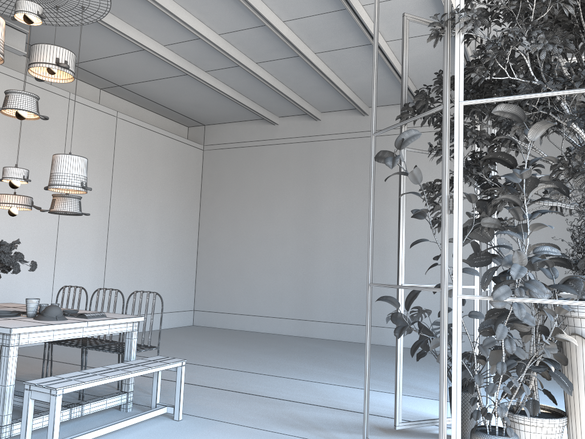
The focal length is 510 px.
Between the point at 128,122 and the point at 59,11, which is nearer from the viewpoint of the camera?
the point at 59,11

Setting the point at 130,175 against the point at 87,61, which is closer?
the point at 87,61

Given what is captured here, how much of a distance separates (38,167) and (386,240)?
18.9 ft

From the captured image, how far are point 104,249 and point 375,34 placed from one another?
6362 mm

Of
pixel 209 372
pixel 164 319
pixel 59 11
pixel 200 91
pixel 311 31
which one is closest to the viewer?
pixel 59 11

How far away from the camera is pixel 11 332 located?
328 centimetres

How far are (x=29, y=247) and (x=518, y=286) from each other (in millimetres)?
6762

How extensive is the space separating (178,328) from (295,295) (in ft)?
7.92

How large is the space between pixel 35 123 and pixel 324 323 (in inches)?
230

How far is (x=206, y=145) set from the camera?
1105 cm

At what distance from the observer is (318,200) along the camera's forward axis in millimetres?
9723

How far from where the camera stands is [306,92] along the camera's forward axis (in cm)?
883

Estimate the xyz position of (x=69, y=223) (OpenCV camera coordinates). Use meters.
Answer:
(-3.48, 0.07, 7.93)

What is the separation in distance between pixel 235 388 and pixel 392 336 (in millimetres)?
4296

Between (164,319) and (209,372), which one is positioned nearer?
(209,372)

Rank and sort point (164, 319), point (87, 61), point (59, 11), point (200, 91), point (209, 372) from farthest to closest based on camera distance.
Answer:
point (164, 319)
point (200, 91)
point (87, 61)
point (209, 372)
point (59, 11)

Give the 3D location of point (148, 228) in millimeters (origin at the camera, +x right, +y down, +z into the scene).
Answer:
(-2704, 177, 9496)

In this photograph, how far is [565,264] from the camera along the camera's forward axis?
3.37 m

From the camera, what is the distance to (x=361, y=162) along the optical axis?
942 centimetres

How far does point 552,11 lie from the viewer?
309 centimetres

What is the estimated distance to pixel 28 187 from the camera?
23.9 feet

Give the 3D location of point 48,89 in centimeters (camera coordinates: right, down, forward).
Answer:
(-366, -195, 759)

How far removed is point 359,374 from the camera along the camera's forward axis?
20.4 feet
